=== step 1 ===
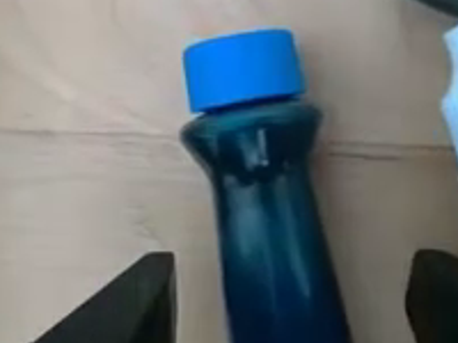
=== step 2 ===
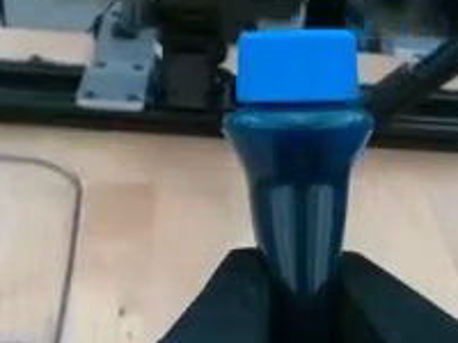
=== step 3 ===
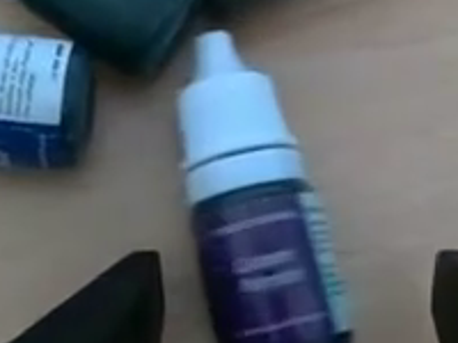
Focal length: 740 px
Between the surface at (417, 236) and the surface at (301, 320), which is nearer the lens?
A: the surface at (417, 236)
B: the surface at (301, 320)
B
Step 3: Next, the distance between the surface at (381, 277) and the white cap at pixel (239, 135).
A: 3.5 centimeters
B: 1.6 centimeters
A
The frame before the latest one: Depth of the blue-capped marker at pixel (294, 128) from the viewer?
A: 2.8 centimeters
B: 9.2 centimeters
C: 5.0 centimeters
B
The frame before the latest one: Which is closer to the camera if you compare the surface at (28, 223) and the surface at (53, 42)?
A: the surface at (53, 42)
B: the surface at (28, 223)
B
